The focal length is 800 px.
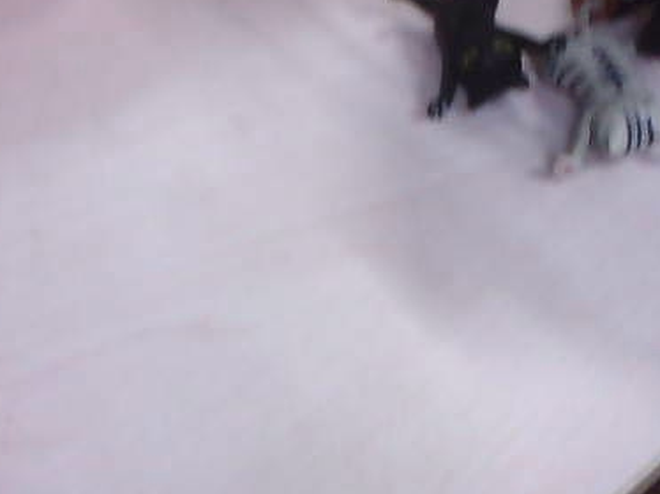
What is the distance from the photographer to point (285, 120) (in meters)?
0.238

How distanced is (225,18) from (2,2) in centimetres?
7.4

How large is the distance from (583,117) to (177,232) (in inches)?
4.67

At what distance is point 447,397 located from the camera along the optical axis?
7.15 inches

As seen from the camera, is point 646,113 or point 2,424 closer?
point 2,424

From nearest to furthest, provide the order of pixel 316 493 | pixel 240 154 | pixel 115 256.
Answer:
1. pixel 316 493
2. pixel 115 256
3. pixel 240 154

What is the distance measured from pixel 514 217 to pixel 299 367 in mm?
72

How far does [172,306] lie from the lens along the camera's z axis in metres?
0.199

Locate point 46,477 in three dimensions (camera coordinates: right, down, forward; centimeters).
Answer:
(-5.9, 4.8, 17.4)

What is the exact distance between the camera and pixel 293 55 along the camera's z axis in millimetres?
256

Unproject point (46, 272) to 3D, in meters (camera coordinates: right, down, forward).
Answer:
(-0.070, 0.006, 0.206)

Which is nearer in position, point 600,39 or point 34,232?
point 34,232

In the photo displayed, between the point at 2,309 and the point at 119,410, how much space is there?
0.042 m

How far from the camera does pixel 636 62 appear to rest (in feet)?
0.820

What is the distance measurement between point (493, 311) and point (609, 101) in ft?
0.235

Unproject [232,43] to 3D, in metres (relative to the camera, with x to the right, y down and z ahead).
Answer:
(-0.031, -0.066, 0.260)

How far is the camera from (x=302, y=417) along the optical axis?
0.180 metres

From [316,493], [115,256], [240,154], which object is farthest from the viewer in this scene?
[240,154]

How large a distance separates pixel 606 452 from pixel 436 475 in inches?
1.49

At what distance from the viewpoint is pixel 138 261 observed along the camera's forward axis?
0.207 metres

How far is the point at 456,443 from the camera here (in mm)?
175

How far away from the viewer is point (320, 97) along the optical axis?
0.244 m
